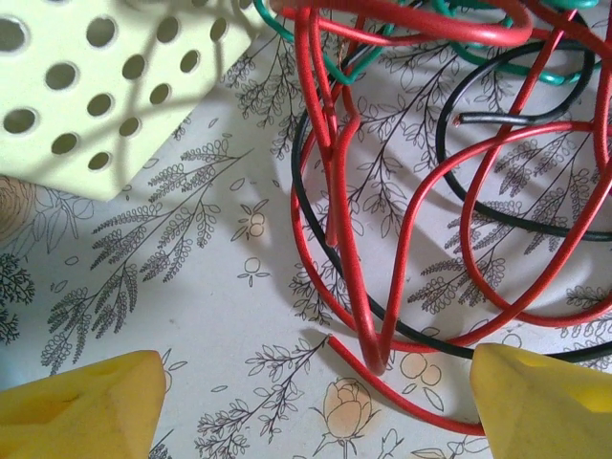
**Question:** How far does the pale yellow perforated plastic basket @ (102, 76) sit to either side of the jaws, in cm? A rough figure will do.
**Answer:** 6 left

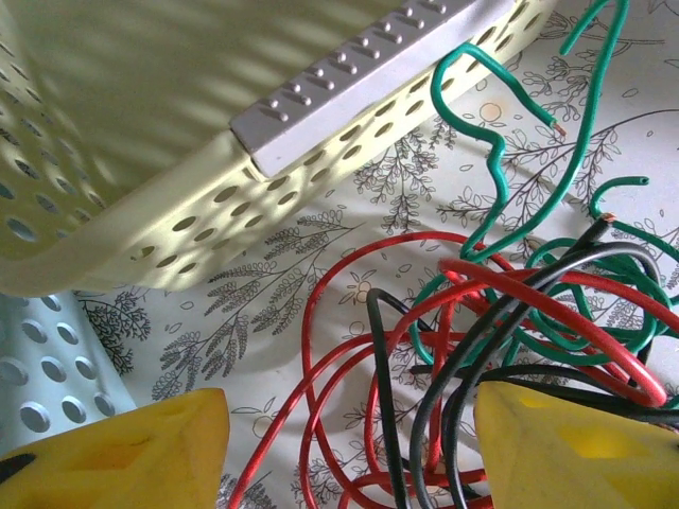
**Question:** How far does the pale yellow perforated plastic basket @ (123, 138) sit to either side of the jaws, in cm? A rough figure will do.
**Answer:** 10 left

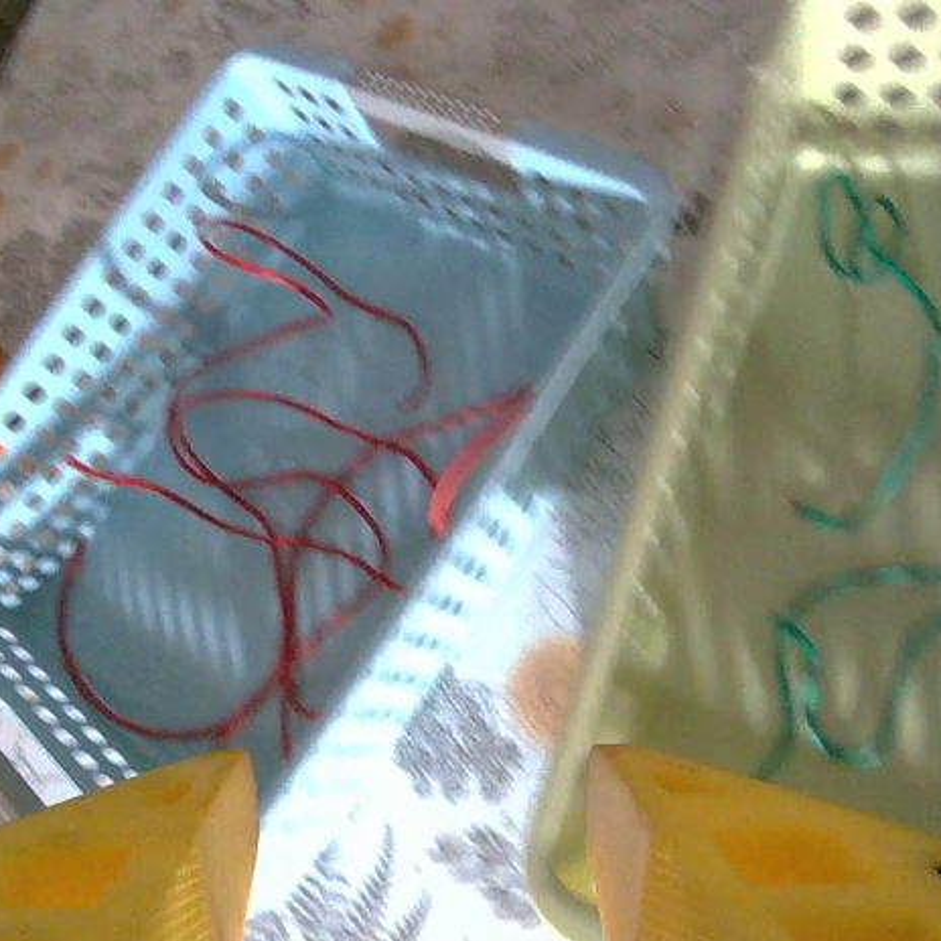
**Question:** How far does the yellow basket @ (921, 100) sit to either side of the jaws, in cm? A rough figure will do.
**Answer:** 17 right

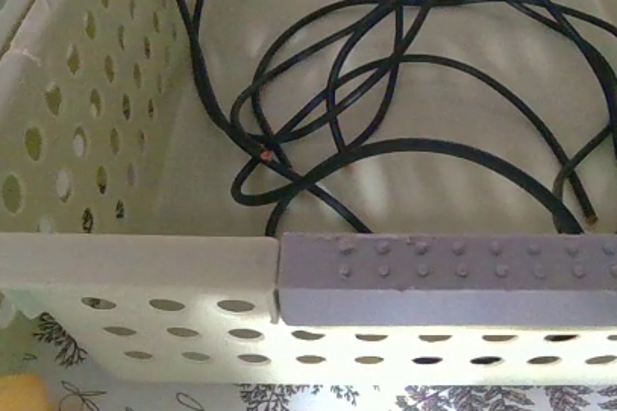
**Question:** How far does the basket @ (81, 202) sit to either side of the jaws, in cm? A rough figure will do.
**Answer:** 7 left

